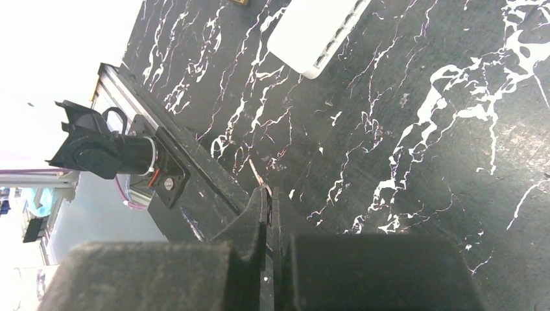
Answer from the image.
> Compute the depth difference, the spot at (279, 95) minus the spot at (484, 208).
12.4 cm
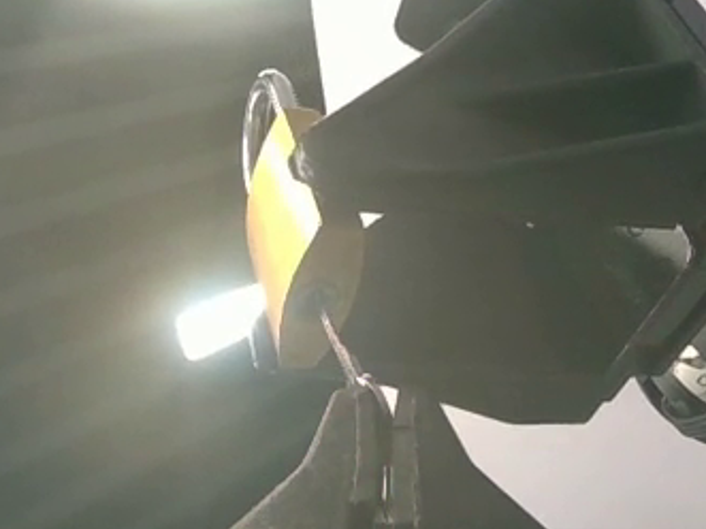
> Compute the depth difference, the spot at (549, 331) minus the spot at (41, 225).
-203.7 cm
